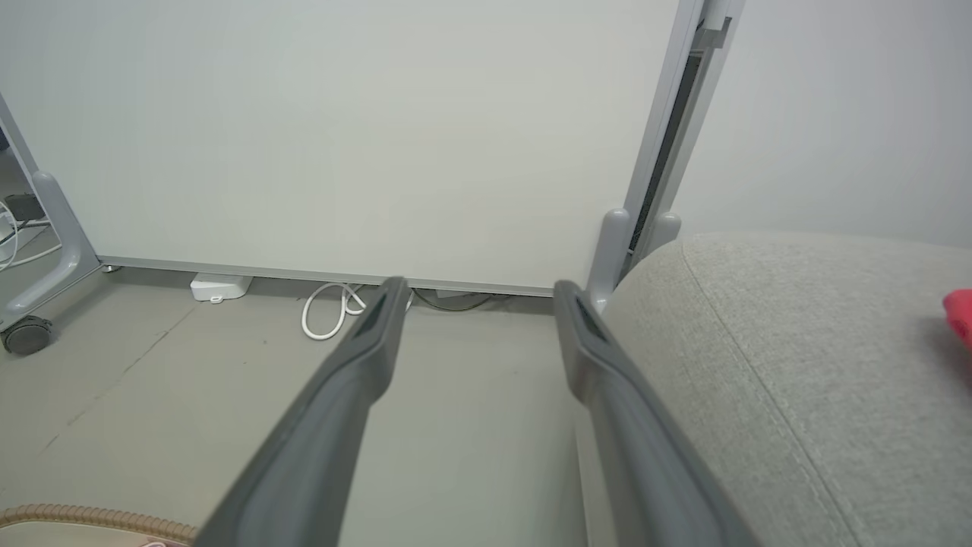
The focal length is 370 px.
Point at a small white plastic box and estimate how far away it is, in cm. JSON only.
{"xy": [219, 287], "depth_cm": 71.0}
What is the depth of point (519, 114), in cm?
51.3
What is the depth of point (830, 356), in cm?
18.0
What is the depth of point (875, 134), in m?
0.50
